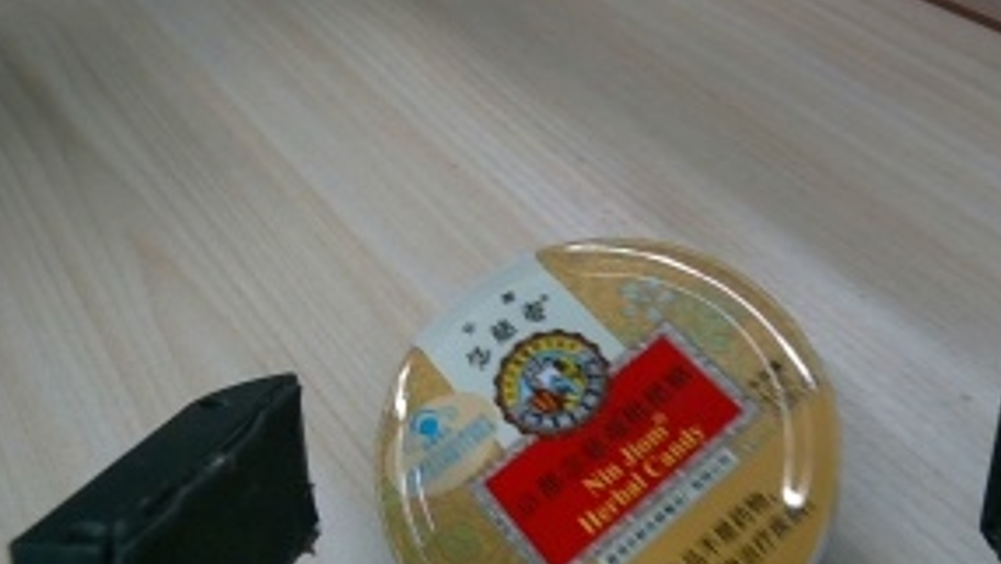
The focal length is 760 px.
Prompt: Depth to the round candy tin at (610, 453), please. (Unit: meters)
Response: 0.113 meters

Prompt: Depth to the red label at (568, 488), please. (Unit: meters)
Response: 0.112 meters

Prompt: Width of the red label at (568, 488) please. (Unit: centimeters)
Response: 1.4 centimeters

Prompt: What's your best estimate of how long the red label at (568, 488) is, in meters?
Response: 0.036 meters

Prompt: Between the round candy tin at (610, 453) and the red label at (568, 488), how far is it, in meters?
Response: 0.008 meters

